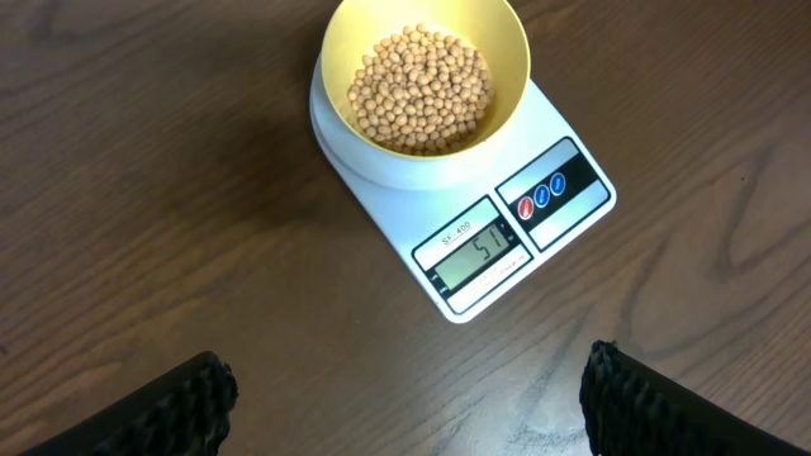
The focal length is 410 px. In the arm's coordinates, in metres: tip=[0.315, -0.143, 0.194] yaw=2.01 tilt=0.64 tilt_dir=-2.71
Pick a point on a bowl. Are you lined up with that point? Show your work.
Bowl: at (479, 20)
Where the gripper would land, going straight down: (404, 327)
Error right in the picture ≈ 0.045 m
Error up in the picture ≈ 0.197 m
Picture right, in the arm's axes = (cos(yaw), sin(yaw)) = (cos(2.01), sin(2.01)) = (-0.425, 0.905)
Picture up, in the arm's axes = (-sin(yaw), cos(yaw)) = (-0.905, -0.425)
Move = error right × picture right + error up × picture up = 0.045 × (-0.425, 0.905) + 0.197 × (-0.905, -0.425) = (-0.197, -0.043) m
Target = tip + move = (0.315, -0.143) + (-0.197, -0.043) = (0.118, -0.186) m
Distance to move = √((-0.197)² + (-0.043)²) = 0.202 m
Lined up (within 0.02 m)? 0.202 ≥ 0.02, so no
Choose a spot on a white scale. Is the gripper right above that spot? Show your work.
White scale: at (474, 232)
Where the gripper would land, going straight down: (404, 327)
Error right in the picture ≈ 0.046 m
Error up in the picture ≈ 0.066 m
Picture right, in the arm's axes = (cos(yaw), sin(yaw)) = (cos(2.01), sin(2.01)) = (-0.425, 0.905)
Picture up, in the arm's axes = (-sin(yaw), cos(yaw)) = (-0.905, -0.425)
Move = error right × picture right + error up × picture up = 0.046 × (-0.425, 0.905) + 0.066 × (-0.905, -0.425) = (-0.079, 0.014) m
Target = tip + move = (0.315, -0.143) + (-0.079, 0.014) = (0.236, -0.129) m
Distance to move = √((-0.079)² + 0.014²) = 0.080 m
Lined up (within 0.02 m)? 0.080 ≥ 0.02, so no
